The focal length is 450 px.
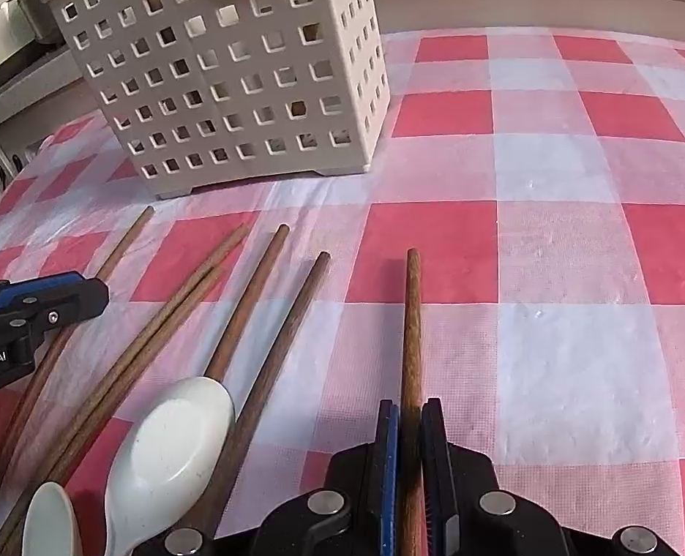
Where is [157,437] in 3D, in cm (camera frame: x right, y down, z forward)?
(-5.7, 4.7, 12.3)

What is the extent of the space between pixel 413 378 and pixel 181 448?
74 millimetres

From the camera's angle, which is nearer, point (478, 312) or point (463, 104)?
point (478, 312)

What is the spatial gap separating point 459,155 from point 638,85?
15.2 cm

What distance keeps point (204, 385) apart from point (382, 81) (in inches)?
7.44

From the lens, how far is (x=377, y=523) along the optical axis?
7.2cm

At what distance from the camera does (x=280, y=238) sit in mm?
197

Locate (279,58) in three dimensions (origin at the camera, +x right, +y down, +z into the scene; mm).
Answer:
(-29, -95, 179)

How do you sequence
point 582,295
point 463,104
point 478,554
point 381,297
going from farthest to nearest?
point 463,104 → point 381,297 → point 582,295 → point 478,554

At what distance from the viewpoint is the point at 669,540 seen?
8.2cm

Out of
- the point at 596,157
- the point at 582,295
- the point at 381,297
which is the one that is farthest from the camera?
the point at 596,157

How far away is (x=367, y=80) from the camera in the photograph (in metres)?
0.210

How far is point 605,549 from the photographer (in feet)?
0.197

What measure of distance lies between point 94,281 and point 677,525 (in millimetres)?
249

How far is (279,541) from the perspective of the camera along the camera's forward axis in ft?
0.218

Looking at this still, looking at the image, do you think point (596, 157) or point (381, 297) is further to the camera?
point (596, 157)

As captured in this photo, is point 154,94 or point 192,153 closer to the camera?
point 154,94

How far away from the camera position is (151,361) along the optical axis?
0.174 metres

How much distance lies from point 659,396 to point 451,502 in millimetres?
84

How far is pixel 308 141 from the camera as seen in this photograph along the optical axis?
8.37 inches

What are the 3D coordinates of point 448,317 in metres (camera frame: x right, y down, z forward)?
(0.036, 0.014, 0.151)

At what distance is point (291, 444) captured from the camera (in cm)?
13.5

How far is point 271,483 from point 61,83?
0.557 meters
